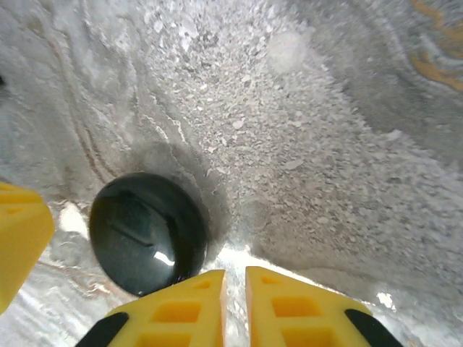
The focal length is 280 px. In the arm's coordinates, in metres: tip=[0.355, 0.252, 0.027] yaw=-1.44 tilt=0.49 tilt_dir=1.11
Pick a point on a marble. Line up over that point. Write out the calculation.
Marble: pixel (291, 113)
Spot straight below the gripper: (250, 261)
Error right in the image ≈ 0.015 m
Error up in the image ≈ 0.054 m
Image right, in the arm's axes = (cos(yaw), sin(yaw)) = (cos(-1.44), sin(-1.44)) = (0.130, -0.991)
Image up, in the arm's axes = (-sin(yaw), cos(yaw)) = (0.991, 0.130)
Move = error right × image right + error up × image up = 0.015 × (0.130, -0.991) + 0.054 × (0.991, 0.130) = (0.055, -0.008) m
Goal = tip + move = (0.355, 0.252) + (0.055, -0.008) = (0.410, 0.244) m
Distance to move = √(0.055² + (-0.008)²) = 0.056 m
Lined up to begin with (within 0.02 m)? 0.056 ≥ 0.02, so no
